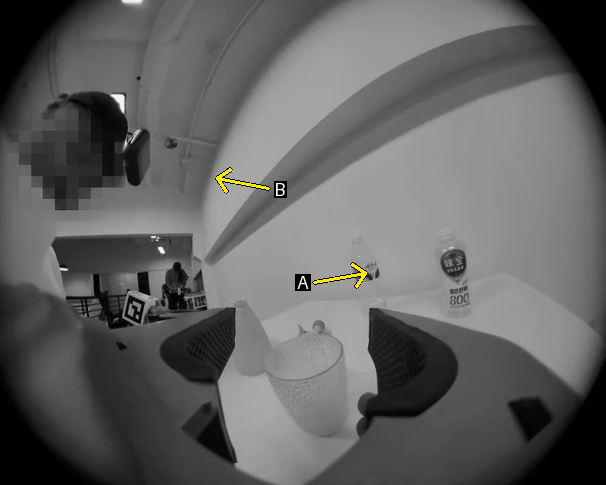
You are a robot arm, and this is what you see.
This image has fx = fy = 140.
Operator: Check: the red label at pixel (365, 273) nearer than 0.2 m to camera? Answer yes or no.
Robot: no
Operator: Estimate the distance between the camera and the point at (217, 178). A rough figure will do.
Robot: around 1.8 m
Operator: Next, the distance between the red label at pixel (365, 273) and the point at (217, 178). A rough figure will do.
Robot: around 2.2 m
